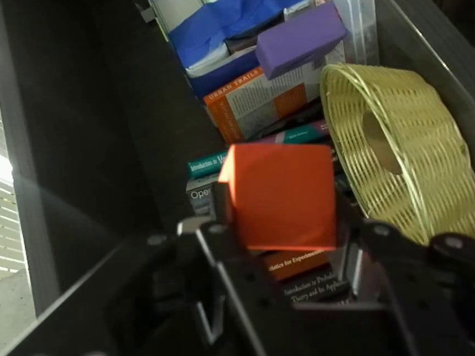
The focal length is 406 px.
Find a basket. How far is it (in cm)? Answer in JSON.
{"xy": [437, 149], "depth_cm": 30.9}
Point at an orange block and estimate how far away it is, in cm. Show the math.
Location: (282, 189)
Endpoints: (277, 144), (277, 250)
Size in pixels = 250 - 144 = 106 px
Actual size: about 3.9 cm
Depth = focal length * actual size / size in pixels = 406 * 3.9 / 106 = 14.9 cm
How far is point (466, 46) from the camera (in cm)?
30.5
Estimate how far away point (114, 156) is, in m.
0.599
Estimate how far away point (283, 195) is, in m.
0.148
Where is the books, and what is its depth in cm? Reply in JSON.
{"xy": [310, 286], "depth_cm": 44.4}
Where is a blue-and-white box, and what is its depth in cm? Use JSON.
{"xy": [216, 21], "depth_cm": 47.4}
